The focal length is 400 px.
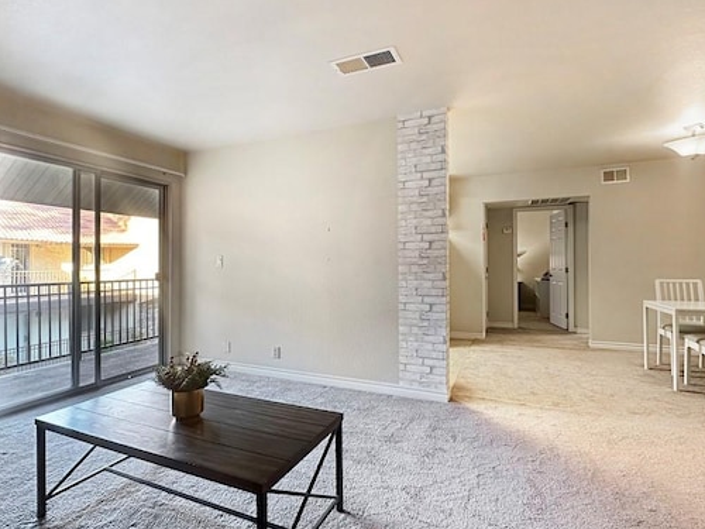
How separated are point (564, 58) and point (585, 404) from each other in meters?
2.77

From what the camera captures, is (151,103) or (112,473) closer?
(112,473)

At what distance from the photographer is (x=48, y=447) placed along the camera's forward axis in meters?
2.60

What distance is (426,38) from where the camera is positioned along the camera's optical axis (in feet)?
7.77

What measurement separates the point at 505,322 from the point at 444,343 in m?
4.39

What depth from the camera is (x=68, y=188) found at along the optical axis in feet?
11.9

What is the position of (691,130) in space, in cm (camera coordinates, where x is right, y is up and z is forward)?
(345, 138, 422)

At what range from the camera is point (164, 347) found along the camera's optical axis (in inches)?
182

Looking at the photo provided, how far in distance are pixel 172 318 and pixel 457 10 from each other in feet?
13.8

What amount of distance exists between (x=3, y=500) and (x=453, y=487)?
233cm

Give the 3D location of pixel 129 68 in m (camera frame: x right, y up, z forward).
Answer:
(-1.55, 1.36, 2.64)

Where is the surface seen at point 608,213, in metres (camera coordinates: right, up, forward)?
(3.52, 0.72, 5.72)

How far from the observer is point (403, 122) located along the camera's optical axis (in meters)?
3.67

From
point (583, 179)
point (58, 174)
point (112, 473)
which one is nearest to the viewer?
point (112, 473)

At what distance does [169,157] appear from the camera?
456 centimetres

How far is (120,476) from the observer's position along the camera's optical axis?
2159 mm

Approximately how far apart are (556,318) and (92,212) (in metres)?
7.53

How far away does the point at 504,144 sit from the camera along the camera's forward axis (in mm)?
4723

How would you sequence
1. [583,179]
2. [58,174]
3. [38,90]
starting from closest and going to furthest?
[38,90] < [58,174] < [583,179]

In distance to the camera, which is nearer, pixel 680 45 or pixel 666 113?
pixel 680 45

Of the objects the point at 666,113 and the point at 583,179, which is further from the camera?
the point at 583,179

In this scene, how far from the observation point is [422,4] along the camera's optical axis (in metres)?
2.03

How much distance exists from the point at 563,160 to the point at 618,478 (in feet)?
14.0
